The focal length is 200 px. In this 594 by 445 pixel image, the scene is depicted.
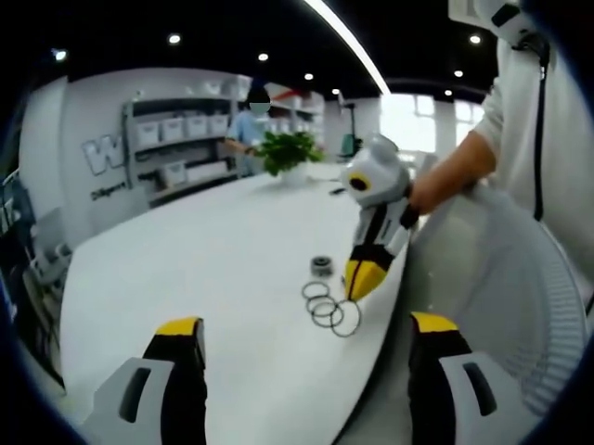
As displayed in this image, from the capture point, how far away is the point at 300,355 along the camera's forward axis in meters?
0.194

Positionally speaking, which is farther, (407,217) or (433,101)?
(433,101)

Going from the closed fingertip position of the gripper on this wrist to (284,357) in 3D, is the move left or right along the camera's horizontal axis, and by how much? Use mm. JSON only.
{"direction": "left", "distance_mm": 25}

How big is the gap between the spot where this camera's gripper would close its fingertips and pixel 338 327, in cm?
14.2

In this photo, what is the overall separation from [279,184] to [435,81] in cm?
456.1

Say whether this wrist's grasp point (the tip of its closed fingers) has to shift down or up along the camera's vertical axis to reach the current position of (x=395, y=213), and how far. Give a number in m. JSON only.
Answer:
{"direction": "up", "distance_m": 0.074}

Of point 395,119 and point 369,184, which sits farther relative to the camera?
point 395,119

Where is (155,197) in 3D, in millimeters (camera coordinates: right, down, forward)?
(-1630, -331, 1730)

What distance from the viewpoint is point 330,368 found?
0.175m

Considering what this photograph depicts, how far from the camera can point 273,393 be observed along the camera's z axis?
14.8 centimetres

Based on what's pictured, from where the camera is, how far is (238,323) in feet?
0.791

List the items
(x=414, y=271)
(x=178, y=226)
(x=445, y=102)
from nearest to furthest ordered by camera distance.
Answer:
(x=414, y=271)
(x=178, y=226)
(x=445, y=102)

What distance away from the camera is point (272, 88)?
3356mm

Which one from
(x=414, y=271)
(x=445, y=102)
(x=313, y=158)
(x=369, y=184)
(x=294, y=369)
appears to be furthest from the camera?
(x=445, y=102)

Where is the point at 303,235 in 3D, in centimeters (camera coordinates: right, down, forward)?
(0.3, 2.0, 48.9)

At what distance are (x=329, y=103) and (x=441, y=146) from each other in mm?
3212

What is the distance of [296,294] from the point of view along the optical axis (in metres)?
0.296

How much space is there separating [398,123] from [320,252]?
522.2cm

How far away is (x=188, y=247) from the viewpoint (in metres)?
0.456

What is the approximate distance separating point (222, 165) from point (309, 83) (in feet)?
10.904

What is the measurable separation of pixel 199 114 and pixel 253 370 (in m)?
3.109

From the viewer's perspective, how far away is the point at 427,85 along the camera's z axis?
3.330m

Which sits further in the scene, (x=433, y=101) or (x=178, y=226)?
(x=433, y=101)

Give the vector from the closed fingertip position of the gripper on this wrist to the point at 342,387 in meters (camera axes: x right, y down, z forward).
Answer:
(0.037, 0.107, 0.036)

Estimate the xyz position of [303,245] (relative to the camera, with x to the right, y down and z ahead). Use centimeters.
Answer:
(0.2, 4.1, 44.2)

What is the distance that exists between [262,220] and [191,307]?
375 mm

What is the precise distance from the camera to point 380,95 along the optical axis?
412.0 cm
